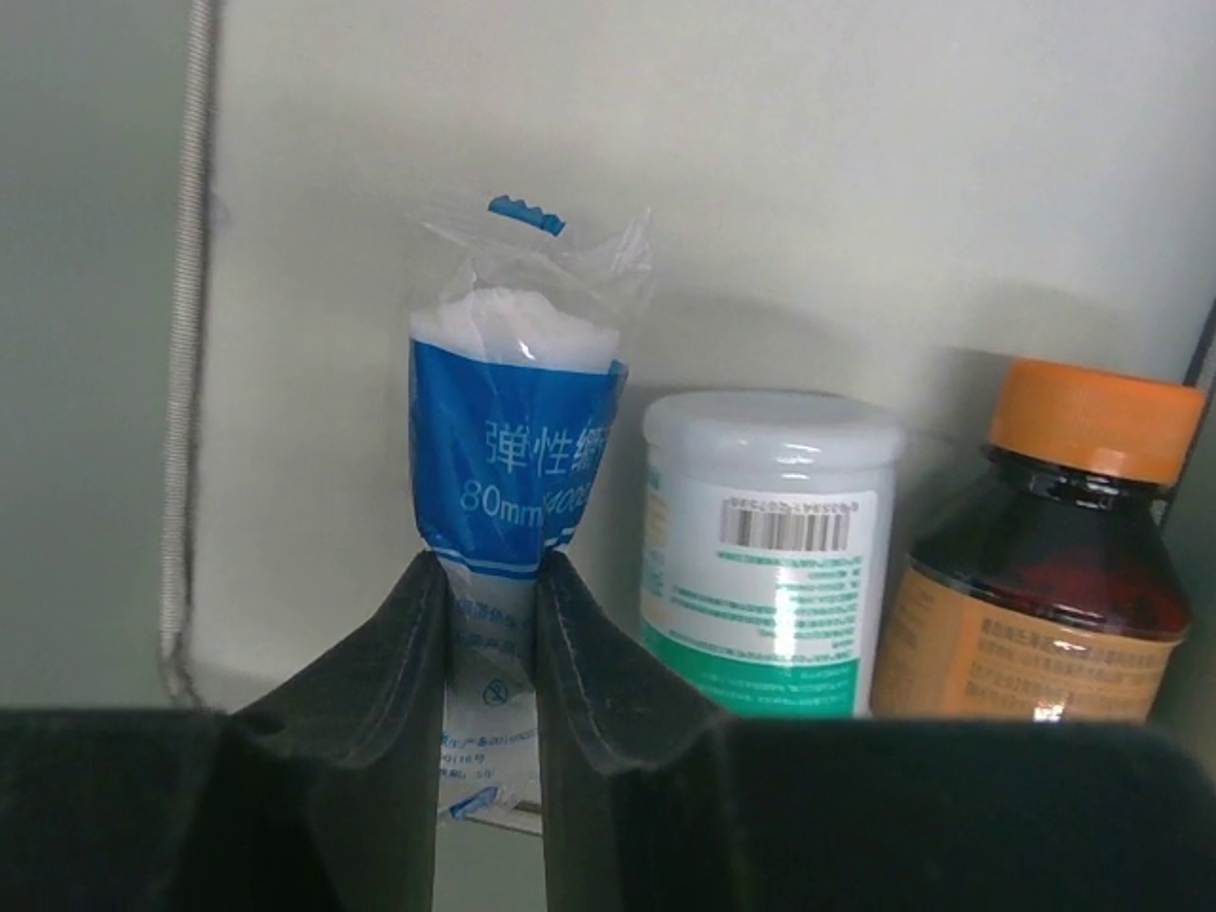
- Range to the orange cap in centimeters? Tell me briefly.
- Around 13.5cm.
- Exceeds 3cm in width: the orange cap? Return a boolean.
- false
